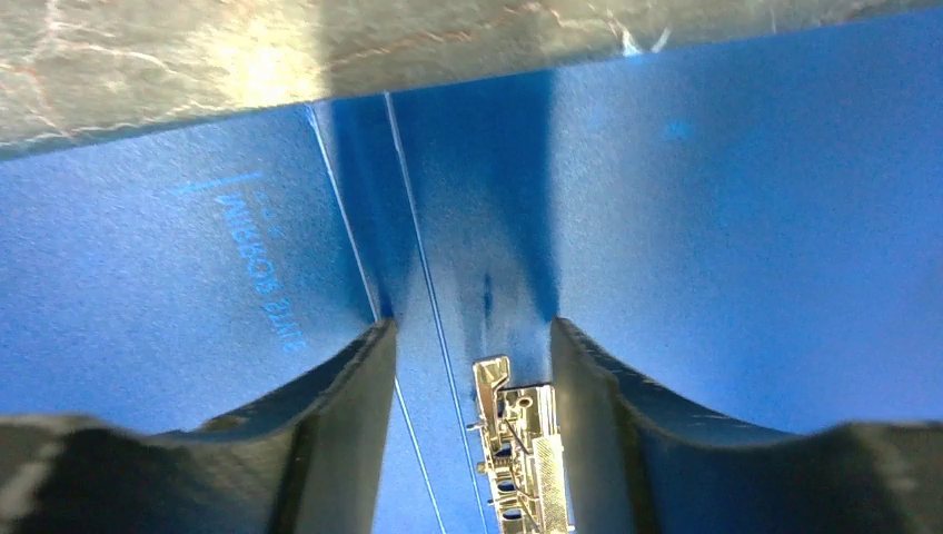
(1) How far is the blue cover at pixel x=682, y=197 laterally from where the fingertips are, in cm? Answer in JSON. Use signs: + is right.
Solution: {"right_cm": 6.1}
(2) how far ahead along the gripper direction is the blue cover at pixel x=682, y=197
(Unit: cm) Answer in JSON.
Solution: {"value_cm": 2.3}
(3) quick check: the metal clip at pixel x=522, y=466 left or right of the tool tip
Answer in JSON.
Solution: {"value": "right"}
